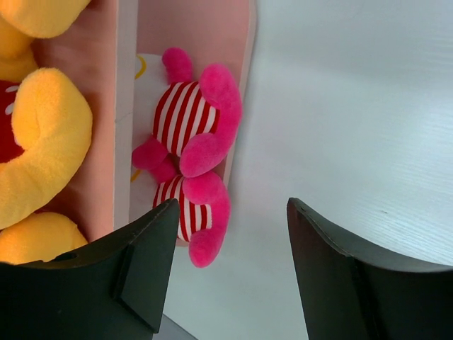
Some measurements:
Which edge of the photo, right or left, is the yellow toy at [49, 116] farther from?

right

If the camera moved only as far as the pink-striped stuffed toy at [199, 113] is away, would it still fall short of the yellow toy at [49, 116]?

no

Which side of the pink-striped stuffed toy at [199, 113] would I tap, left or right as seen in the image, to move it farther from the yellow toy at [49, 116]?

left

